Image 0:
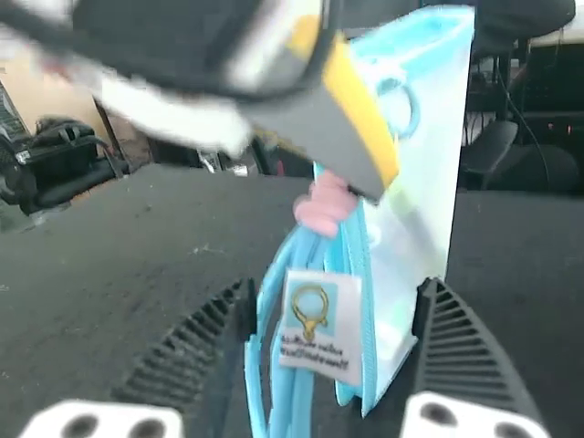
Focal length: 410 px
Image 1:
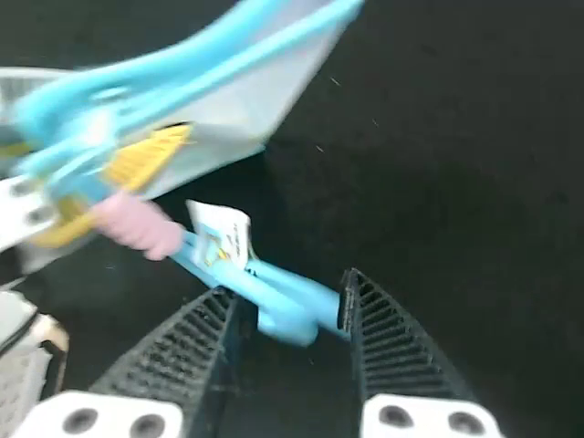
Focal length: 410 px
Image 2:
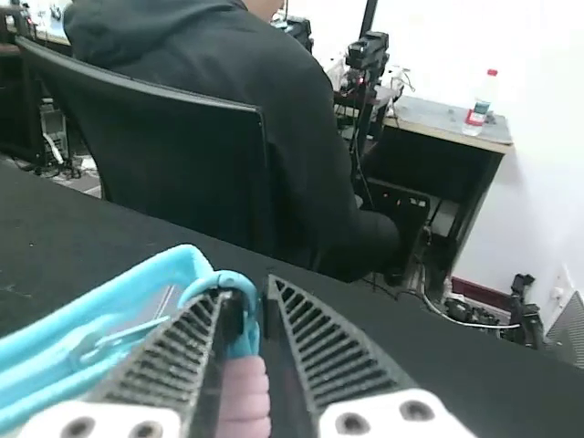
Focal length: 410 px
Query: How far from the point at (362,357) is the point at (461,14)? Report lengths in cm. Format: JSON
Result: {"estimate_cm": 168.8}
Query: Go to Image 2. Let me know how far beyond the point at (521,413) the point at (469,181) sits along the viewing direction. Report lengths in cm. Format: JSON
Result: {"estimate_cm": 118.2}
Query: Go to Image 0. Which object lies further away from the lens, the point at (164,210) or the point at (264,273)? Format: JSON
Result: {"estimate": "point at (164,210)"}
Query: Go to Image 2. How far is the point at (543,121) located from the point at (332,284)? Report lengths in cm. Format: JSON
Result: {"estimate_cm": 138.1}
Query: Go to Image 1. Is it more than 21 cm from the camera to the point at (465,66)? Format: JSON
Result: {"estimate": true}
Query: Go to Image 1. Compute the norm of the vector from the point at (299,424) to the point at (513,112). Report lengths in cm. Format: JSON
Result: {"estimate_cm": 28.6}
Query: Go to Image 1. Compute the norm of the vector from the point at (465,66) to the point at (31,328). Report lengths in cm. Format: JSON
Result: {"estimate_cm": 38.0}
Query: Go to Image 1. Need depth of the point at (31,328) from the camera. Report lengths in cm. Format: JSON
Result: {"estimate_cm": 27.4}
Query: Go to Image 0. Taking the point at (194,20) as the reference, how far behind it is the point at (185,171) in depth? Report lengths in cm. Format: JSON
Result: {"estimate_cm": 57.2}
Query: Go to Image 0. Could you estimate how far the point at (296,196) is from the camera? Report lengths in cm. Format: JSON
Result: {"estimate_cm": 49.5}
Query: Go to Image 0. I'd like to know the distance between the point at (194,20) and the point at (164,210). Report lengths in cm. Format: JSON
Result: {"estimate_cm": 49.8}
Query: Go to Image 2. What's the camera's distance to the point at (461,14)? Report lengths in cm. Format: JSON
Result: {"estimate_cm": 148.2}
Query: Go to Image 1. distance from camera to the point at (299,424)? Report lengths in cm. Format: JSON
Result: {"estimate_cm": 27.3}
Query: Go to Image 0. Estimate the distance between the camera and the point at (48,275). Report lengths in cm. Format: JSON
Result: {"estimate_cm": 46.6}
